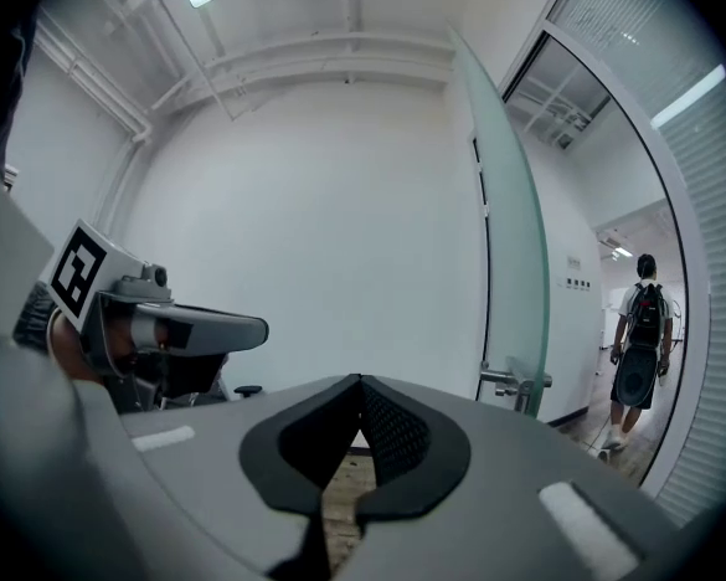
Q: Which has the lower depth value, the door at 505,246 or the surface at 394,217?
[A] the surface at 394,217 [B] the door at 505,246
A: [B]
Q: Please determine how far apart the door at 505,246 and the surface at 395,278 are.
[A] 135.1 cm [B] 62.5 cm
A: [B]
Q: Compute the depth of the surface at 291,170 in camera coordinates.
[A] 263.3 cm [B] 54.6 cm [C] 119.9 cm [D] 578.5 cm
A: [C]
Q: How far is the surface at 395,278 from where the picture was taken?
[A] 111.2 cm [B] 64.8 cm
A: [A]
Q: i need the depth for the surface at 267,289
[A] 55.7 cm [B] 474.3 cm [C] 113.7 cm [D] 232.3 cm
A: [C]
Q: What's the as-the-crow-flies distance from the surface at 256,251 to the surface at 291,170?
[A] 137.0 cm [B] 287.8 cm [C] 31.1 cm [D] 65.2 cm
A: [D]
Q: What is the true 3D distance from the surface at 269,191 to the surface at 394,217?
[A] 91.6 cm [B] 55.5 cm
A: [A]
